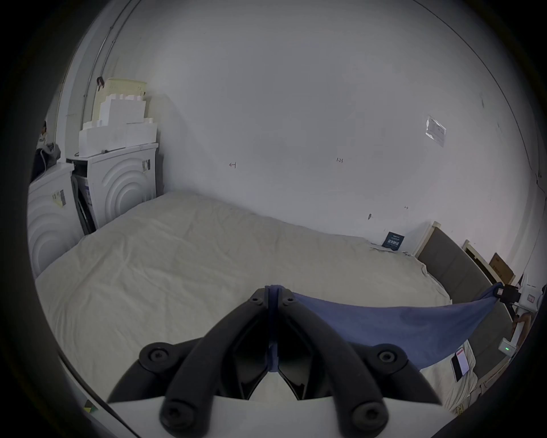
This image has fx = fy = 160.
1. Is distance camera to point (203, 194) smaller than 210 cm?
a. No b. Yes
b
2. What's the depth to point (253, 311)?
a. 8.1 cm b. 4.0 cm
a
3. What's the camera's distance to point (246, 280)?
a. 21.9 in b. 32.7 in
a
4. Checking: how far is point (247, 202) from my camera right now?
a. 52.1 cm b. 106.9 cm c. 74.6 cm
b
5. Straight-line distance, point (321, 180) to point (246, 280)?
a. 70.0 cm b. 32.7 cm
a
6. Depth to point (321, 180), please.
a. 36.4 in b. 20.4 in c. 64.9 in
a
